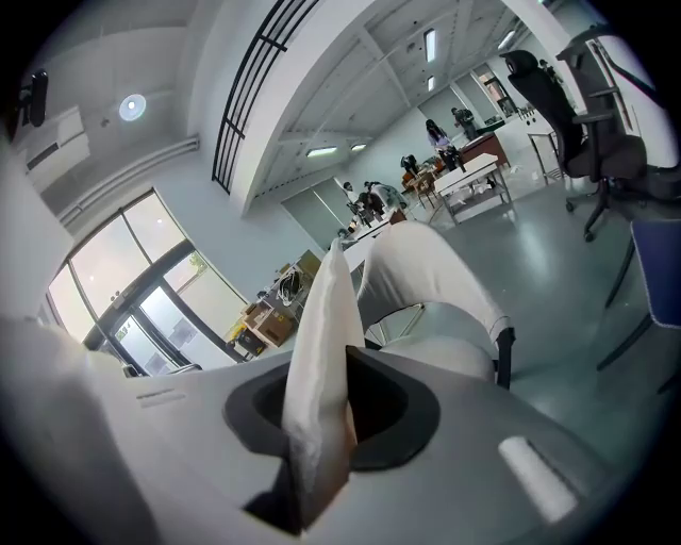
In camera coordinates, the surface at (x=450, y=238) has a depth of 157cm.
The chair seen at (x=436, y=273) appears at a camera distance of 40cm.
Comparing the surface at (x=226, y=135) and the surface at (x=435, y=254), the more distant object is the surface at (x=226, y=135).
